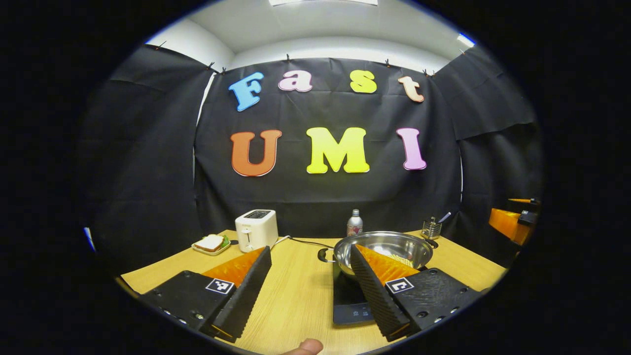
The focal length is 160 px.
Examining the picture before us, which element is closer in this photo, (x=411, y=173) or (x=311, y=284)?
(x=311, y=284)

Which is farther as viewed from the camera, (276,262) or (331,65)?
(331,65)

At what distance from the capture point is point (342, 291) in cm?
29.3

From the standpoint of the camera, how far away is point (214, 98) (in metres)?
0.839

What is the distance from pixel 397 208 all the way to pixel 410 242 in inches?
18.58

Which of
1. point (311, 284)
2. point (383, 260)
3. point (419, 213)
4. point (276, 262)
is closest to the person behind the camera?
point (383, 260)

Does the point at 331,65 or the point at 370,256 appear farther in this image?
the point at 331,65

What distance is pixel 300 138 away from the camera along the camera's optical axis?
866mm

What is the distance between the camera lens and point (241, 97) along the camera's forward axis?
2.824 ft

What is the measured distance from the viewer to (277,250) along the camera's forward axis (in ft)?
1.886

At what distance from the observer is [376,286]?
6.8cm

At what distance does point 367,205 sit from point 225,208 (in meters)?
0.834

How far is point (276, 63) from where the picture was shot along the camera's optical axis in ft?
2.896

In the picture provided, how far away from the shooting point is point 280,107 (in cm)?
86.9

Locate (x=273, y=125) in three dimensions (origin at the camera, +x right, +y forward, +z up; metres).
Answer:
(-0.242, 0.864, 0.370)

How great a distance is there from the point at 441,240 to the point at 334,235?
0.583 meters

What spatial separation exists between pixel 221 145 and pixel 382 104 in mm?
1072

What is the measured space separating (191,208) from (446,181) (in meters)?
1.634

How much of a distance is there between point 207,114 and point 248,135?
423 millimetres

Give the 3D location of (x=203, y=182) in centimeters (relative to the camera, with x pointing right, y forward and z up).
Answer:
(-70.1, 81.7, -1.3)

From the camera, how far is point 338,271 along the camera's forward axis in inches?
15.81

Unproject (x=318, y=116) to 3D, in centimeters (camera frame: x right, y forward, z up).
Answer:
(2.2, 87.6, 44.2)

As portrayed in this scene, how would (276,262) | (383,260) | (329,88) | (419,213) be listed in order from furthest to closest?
(329,88) > (419,213) > (276,262) > (383,260)
